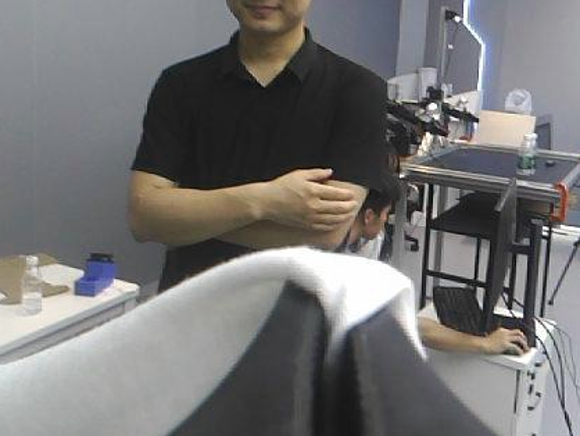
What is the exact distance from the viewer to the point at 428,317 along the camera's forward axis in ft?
7.552

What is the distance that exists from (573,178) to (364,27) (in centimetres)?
280.3

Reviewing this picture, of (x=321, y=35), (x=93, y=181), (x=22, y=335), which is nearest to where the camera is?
(x=22, y=335)

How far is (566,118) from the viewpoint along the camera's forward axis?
525.5cm

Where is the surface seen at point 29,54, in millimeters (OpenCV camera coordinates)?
(-976, -615, 2588)

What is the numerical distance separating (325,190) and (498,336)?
4.054 feet

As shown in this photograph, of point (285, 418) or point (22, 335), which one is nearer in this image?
point (285, 418)

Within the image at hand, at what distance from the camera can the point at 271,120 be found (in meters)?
1.238

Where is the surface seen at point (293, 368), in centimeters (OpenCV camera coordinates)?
(0.1, 1.9, 8.9)

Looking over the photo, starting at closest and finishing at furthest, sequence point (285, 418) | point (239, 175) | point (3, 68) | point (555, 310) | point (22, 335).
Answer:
point (285, 418), point (239, 175), point (22, 335), point (3, 68), point (555, 310)

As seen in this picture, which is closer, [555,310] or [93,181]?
[93,181]

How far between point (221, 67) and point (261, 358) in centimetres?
121.3

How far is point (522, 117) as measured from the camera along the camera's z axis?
16.316ft

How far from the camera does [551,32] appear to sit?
5263 millimetres

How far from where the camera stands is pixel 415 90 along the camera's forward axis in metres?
5.825

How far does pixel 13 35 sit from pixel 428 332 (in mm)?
1794

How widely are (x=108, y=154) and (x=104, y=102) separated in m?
0.232

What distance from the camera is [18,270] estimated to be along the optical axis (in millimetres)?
2531

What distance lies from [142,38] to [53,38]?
477mm

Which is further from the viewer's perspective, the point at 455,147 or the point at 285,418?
the point at 455,147

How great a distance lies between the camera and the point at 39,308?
7.473 feet

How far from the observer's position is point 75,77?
2.782 m

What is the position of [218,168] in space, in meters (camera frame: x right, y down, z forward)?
(-0.129, -0.089, 1.239)
